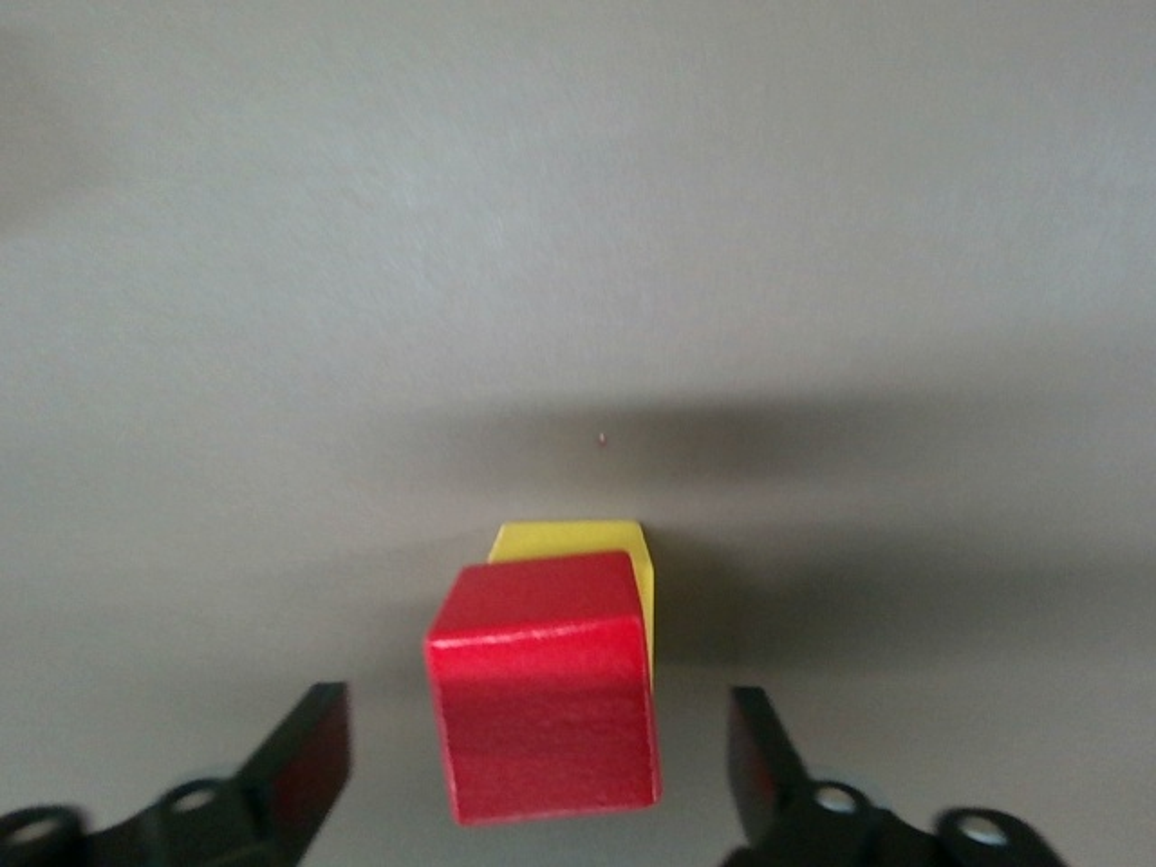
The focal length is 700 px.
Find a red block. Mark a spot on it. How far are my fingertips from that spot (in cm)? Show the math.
Where the fingertips would meet: pixel (539, 706), depth ~ 16.4 cm
Red block: pixel (535, 642), depth ~ 17.4 cm
Forward = object depth - fingertip depth = 17.4 - 16.4 = 1.0 cm
Right of the fingertips ~ -0.2 cm
Down from the fingertips ~ -1.2 cm
Distance = sqrt(forward**2 + right**2 + down**2) = sqrt(1.0**2 + (-0.2)**2 + (-1.2)**2) = 1.6 cm
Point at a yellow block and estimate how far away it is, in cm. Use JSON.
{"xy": [524, 540], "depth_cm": 24.7}
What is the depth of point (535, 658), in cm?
17.4
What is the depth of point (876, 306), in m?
0.246
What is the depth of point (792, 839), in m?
0.096
